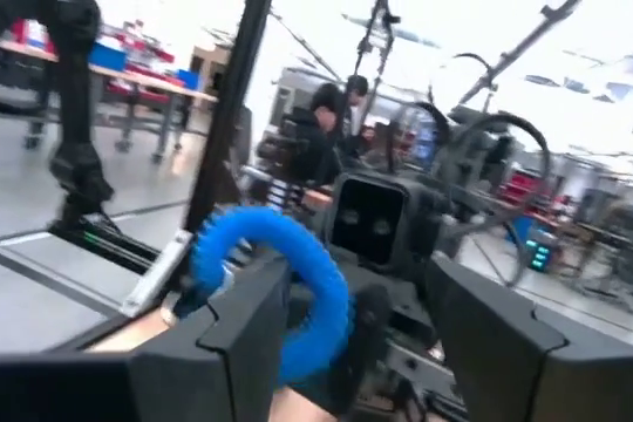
depth of the blue coil near [314, 344] = 10.5 cm
gripper line-up move for the blue coil near [314, 344] = left 1.4 cm / down 1.6 cm
